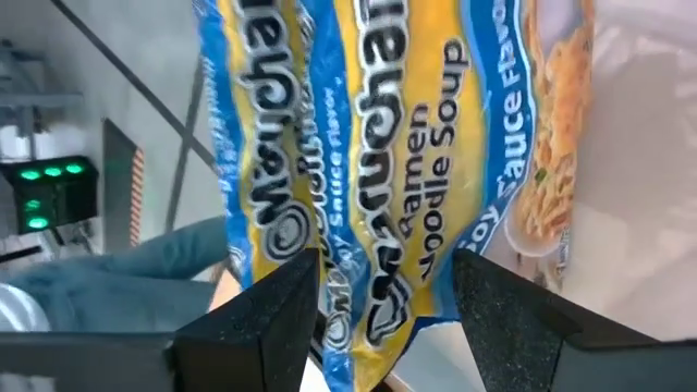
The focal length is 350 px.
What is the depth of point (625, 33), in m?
0.126
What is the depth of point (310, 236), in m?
0.112
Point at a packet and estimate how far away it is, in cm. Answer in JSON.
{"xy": [247, 27], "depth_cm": 8.3}
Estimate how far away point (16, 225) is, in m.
2.258
